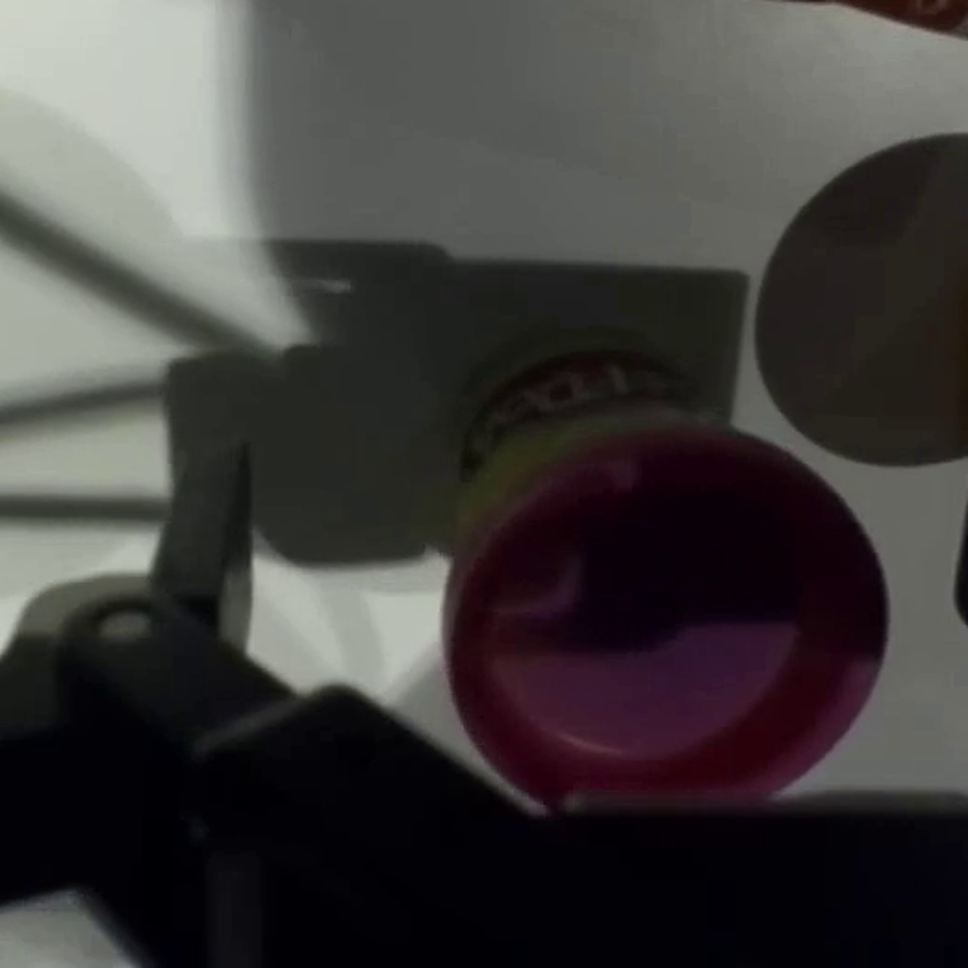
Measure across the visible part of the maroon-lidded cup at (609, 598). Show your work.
Physical span ≈ 5.3 cm
Edge pixels: (446, 601), (887, 593)
Apparent span = √((887 − 446)² + (601 − 593)²) = 441 px
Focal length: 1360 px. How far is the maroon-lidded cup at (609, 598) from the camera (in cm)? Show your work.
Distance = focal length × physical span ÷ apparent span = 1360 × 5.3 ÷ 441 = 16.3 cm
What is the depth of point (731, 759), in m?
0.17
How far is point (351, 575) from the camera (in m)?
0.22
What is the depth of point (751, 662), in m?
0.17
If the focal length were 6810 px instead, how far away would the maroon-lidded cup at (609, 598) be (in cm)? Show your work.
Distance = focal length × physical span ÷ apparent span = 6810 × 5.3 ÷ 441 = 81.8 cm
